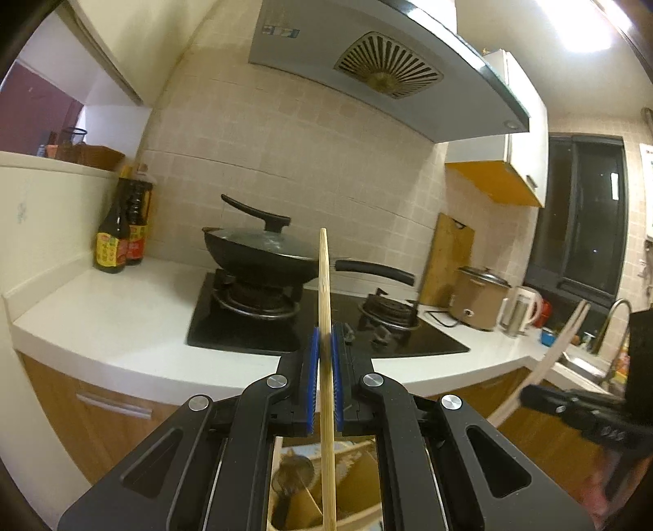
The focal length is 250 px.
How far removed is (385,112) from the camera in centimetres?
88.5

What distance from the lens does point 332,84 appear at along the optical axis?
2.499 feet

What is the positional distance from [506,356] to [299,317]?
696 mm

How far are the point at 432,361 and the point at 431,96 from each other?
33.46 inches

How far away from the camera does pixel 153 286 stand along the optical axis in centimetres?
50.3

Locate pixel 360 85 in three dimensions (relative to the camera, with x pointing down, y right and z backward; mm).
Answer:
(-694, 127, -746)

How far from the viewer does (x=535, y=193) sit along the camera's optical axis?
34.48 inches

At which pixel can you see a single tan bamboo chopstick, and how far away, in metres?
(325, 294), 0.148 metres

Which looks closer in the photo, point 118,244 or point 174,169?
point 118,244

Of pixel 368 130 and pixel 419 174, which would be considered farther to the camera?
pixel 419 174

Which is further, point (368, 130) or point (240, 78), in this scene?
point (368, 130)

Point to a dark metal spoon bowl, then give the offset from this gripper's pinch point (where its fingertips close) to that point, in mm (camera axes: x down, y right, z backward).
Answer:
(295, 474), offset (142, -27, -33)

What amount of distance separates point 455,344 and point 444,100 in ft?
2.695

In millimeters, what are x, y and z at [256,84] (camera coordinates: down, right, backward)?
(-669, -253, -693)

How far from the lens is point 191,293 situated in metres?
0.551

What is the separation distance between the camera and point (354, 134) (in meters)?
0.874

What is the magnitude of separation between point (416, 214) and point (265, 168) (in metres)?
0.685

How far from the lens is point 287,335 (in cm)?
48.8

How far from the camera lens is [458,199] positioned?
1.141 m
